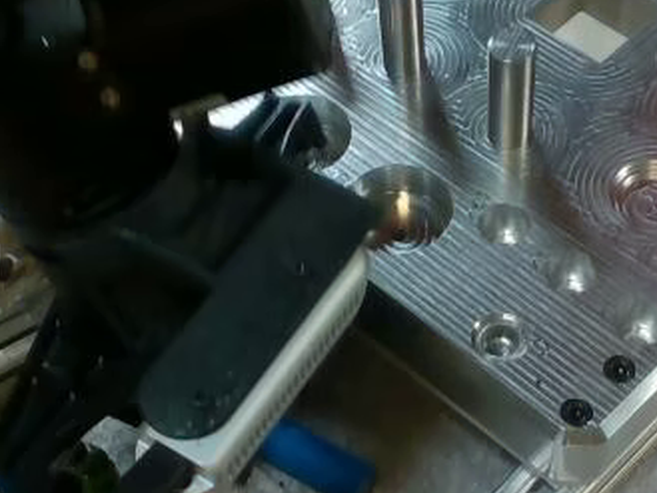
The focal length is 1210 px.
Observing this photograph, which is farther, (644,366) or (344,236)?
(644,366)

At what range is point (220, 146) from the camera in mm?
331

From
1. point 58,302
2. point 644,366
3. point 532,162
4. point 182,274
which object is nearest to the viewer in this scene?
point 182,274

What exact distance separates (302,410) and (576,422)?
0.12 metres

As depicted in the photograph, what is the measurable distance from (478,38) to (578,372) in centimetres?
15.3

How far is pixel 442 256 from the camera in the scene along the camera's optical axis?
426 mm

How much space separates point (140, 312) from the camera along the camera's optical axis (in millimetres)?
326

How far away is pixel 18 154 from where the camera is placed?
0.29 meters

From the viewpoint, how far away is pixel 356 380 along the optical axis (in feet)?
1.51

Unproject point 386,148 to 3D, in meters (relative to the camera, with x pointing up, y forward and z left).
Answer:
(0.036, 0.456, -0.022)

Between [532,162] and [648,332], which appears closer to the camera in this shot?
[648,332]

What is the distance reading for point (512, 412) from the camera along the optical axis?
0.40 metres

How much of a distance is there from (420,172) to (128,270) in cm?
15.9

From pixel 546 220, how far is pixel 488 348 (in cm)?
5.7

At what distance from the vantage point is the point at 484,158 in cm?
44.9

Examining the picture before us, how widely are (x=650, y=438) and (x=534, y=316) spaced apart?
0.200 feet

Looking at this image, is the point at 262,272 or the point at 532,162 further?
the point at 532,162

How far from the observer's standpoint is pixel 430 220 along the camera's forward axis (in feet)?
1.43

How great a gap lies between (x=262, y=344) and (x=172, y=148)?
55 mm

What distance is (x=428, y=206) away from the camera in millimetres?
439

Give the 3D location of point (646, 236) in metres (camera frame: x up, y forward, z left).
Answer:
(0.004, 0.421, -0.111)

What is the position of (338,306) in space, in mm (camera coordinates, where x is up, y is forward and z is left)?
(-15, 310, -2)

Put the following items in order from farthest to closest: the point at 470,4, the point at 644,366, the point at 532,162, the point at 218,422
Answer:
1. the point at 470,4
2. the point at 532,162
3. the point at 644,366
4. the point at 218,422
